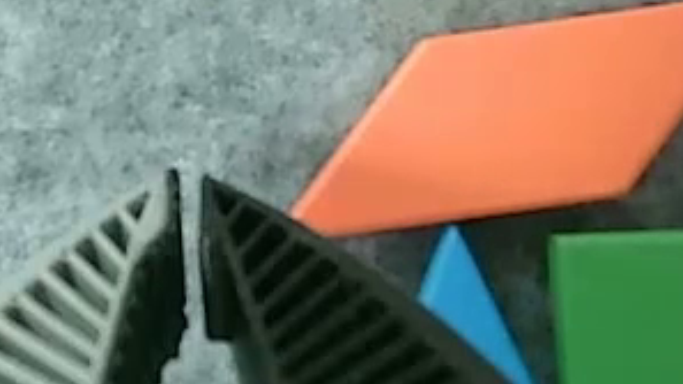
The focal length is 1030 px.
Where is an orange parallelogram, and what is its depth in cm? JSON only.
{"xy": [513, 118], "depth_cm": 13.5}
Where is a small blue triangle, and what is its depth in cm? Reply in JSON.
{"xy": [454, 290], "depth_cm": 13.5}
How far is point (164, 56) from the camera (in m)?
0.154
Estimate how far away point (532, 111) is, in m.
0.135
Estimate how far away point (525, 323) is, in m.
0.147
